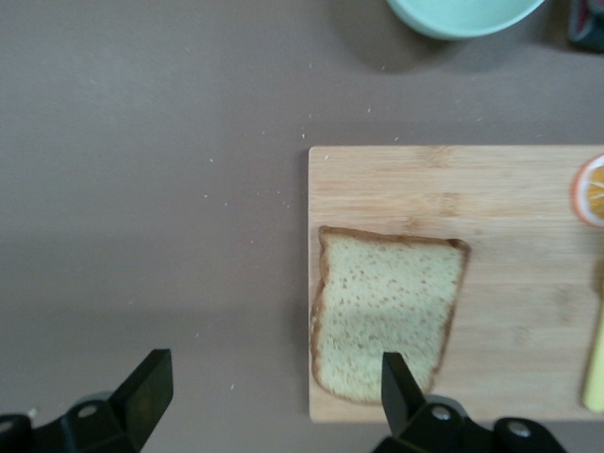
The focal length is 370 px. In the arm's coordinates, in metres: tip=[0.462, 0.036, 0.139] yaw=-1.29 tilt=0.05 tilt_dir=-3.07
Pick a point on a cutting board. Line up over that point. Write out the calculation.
Cutting board: at (516, 356)
Where the gripper would land: (291, 269)
Offset right in the image ≈ 0.191 m
Offset up in the image ≈ -0.076 m
Image right, in the arm's axes = (cos(yaw), sin(yaw)) = (cos(-1.29), sin(-1.29)) = (0.277, -0.961)
Image up, in the arm's axes = (-sin(yaw), cos(yaw)) = (0.961, 0.277)
Move = offset right × image right + offset up × image up = 0.191 × (0.277, -0.961) + (-0.076) × (0.961, 0.277) = (-0.020, -0.205) m
Target = tip + move = (0.462, 0.036) + (-0.020, -0.205) = (0.442, -0.169) m
Distance to move = √((-0.020)² + (-0.205)²) = 0.206 m
Lined up already (within 0.02 m)? 0.206 ≥ 0.02, so no
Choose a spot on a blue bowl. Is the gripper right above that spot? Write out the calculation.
Blue bowl: at (447, 16)
Where the gripper would land: (291, 269)
Offset right in the image ≈ 0.113 m
Offset up in the image ≈ 0.189 m
Image right, in the arm's axes = (cos(yaw), sin(yaw)) = (cos(-1.29), sin(-1.29)) = (0.277, -0.961)
Image up, in the arm's axes = (-sin(yaw), cos(yaw)) = (0.961, 0.277)
Move = offset right × image right + offset up × image up = 0.113 × (0.277, -0.961) + 0.189 × (0.961, 0.277) = (0.213, -0.056) m
Target = tip + move = (0.462, 0.036) + (0.213, -0.056) = (0.675, -0.020) m
Distance to move = √(0.213² + (-0.056)²) = 0.220 m
Lined up (within 0.02 m)? 0.220 ≥ 0.02, so no
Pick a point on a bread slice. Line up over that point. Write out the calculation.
Bread slice: at (389, 288)
Where the gripper would land: (291, 269)
Offset right in the image ≈ 0.078 m
Offset up in the image ≈ -0.011 m
Image right, in the arm's axes = (cos(yaw), sin(yaw)) = (cos(-1.29), sin(-1.29)) = (0.277, -0.961)
Image up, in the arm's axes = (-sin(yaw), cos(yaw)) = (0.961, 0.277)
Move = offset right × image right + offset up × image up = 0.078 × (0.277, -0.961) + (-0.011) × (0.961, 0.277) = (0.011, -0.078) m
Target = tip + move = (0.462, 0.036) + (0.011, -0.078) = (0.473, -0.042) m
Distance to move = √(0.011² + (-0.078)²) = 0.079 m
Lined up already (within 0.02 m)? 0.079 ≥ 0.02, so no
